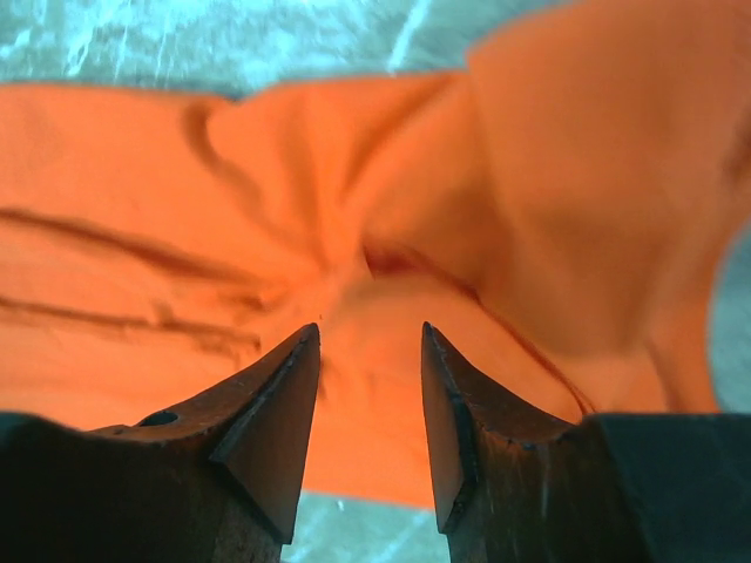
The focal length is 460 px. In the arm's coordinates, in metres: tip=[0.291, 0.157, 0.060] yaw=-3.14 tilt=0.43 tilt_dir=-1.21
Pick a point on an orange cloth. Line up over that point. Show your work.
Orange cloth: pixel (543, 199)
Going straight down, the gripper lands at: (389, 277)
Offset right in the picture ≈ 0.054 m
Offset up in the picture ≈ 0.037 m
Picture right, in the arm's axes = (cos(yaw), sin(yaw)) = (cos(-3.14), sin(-3.14)) = (-1.000, -0.002)
Picture up, in the arm's axes = (-sin(yaw), cos(yaw)) = (0.002, -1.000)
Move = offset right × picture right + offset up × picture up = 0.054 × (-1.000, -0.002) + 0.037 × (0.002, -1.000) = (-0.054, -0.037) m
Target = tip + move = (0.291, 0.157) + (-0.054, -0.037) = (0.237, 0.120) m
Distance to move = √((-0.054)² + (-0.037)²) = 0.065 m
Lined up to begin with (within 0.02 m)? 0.065 ≥ 0.02, so no
